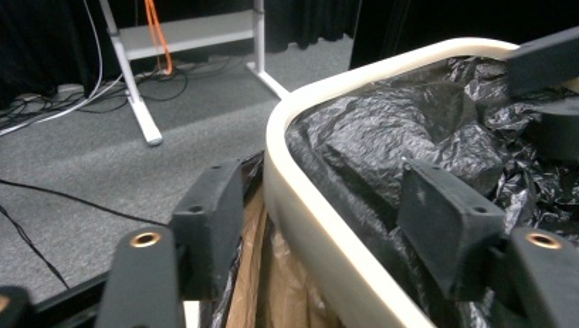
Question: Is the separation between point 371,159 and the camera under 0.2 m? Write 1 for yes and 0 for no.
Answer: 1

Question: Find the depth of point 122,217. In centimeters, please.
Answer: Estimated at 114.7 cm.

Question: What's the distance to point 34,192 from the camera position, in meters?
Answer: Estimated at 1.202 m.

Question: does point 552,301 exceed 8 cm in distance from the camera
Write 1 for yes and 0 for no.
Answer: 0

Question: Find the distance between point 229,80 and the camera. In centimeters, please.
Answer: 188.7 cm from the camera.

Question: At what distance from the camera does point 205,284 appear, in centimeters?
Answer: 7.9 cm, roughly.

